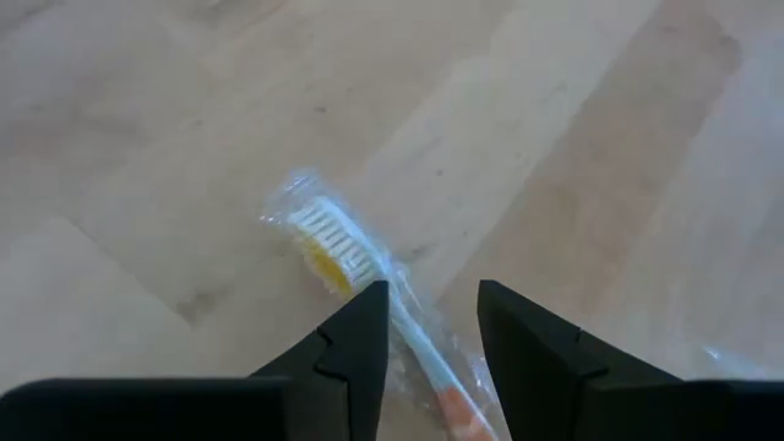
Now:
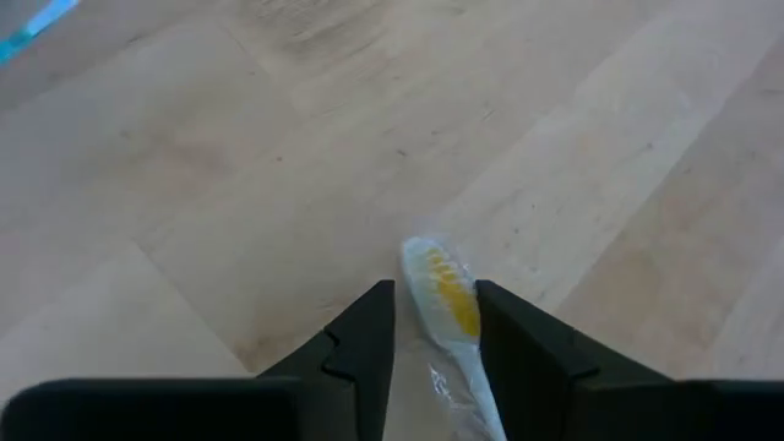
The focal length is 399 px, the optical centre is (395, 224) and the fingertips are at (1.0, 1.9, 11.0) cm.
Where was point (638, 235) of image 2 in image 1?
[553, 171]
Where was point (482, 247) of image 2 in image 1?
[406, 191]
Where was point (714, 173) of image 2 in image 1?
[620, 111]
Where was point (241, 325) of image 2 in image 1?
[178, 284]
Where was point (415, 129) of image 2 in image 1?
[330, 87]
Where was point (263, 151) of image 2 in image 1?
[181, 117]
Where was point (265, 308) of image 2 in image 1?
[198, 266]
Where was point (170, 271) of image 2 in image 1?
[101, 240]
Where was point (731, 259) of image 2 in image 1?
[640, 186]
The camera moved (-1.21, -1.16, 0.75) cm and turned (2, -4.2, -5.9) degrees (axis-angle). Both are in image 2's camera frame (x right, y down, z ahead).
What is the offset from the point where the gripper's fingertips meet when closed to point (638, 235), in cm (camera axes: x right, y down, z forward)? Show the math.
Match in image 1: (553, 171)
Lens distortion: small
Corrected for the turn = (553, 171) rotated by (-2, 4.2, 5.9) degrees = (591, 202)
Parallax in x = 591 − 638 = -47 px
Pixels from centre = 591 − 395 = 196 px
Depth = (focal length × move right − pixels from centre × move ahead) / parallax = (399 × (-1.21) − 196 × 0.75) / (-47) = (-482.79 − 147) / (-47) = -629.79 / (-47) = 13.4 cm
Right of the camera = (x − centre x) × depth / focal length = (638 − 395) × 13.4 / 399 = 8.2 cm
Down from the camera = (y − centre y) × depth / focal length = (235 − 224) × 13.4 / 399 = 0.4 cm
From the fingertips = (right, down, depth) − fingertips = (8.2, 0.4, 13.4) − (1.0, 1.9, 11.0) = (7.2, -1.5, 2.4) cm
Would the fingertips close on that exact spot? no
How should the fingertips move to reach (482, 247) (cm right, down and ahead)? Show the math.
Match in image 1: (406, 191)
Lens distortion: small
Corrected for the turn = (406, 191) rotated by (-2, 4.2, 5.9) degrees = (438, 208)
Parallax in x = 438 − 482 = -44 px
Pixels from centre = 438 − 395 = 43 px
Depth = (focal length × move right − pixels from centre × move ahead) / parallax = (399 × (-1.21) − 43 × 0.75) / (-44) = (-482.79 − 32.25) / (-44) = -515.04 / (-44) = 11.7 cm
Right of the camera = (x − centre x) × depth / focal length = (482 − 395) × 11.7 / 399 = 2.6 cm
Down from the camera = (y − centre y) × depth / focal length = (247 − 224) × 11.7 / 399 = 0.7 cm
From the fingertips = (right, down, depth) − fingertips = (2.6, 0.7, 11.7) − (1.0, 1.9, 11.0) = (1.6, -1.2, 0.7) cm
Would the fingertips close on that exact spot? maybe
